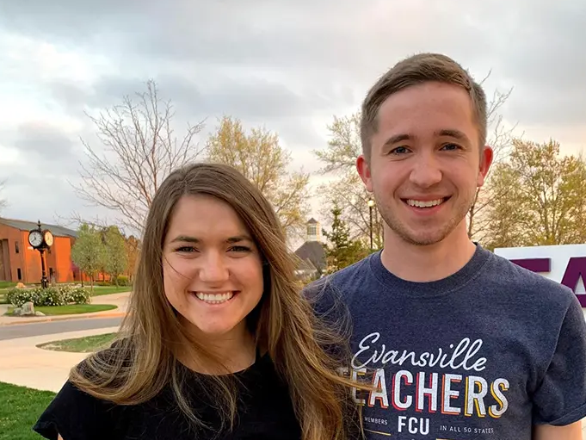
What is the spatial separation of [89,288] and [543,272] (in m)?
42.6

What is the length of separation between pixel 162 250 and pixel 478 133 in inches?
44.4

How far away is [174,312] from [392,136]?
990 mm

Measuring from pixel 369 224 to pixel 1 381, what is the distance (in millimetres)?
18500

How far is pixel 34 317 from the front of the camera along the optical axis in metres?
20.1

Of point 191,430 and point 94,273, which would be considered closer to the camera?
point 191,430

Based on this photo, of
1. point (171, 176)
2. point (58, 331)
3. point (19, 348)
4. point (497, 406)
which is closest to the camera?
point (497, 406)

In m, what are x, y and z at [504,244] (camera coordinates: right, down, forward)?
(8.36, 0.98, 20.20)

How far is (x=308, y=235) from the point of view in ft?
83.7

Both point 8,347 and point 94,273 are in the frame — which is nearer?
point 8,347

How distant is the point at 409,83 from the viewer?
1.63 m

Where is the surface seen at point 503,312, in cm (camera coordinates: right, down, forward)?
(64, 28, 156)

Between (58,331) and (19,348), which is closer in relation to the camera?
(19,348)

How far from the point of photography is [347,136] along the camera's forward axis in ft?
80.8

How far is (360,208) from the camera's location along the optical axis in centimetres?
2535

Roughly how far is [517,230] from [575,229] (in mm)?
2291

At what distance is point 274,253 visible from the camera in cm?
186

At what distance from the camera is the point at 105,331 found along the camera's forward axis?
15259 millimetres

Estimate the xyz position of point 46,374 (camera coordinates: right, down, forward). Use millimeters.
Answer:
(-4235, 2668, 9047)

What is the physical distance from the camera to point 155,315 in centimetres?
186

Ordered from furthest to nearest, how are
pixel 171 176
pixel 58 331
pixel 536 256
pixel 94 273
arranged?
pixel 94 273 → pixel 58 331 → pixel 536 256 → pixel 171 176

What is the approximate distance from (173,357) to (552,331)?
125cm

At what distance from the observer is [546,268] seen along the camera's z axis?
23.8 ft
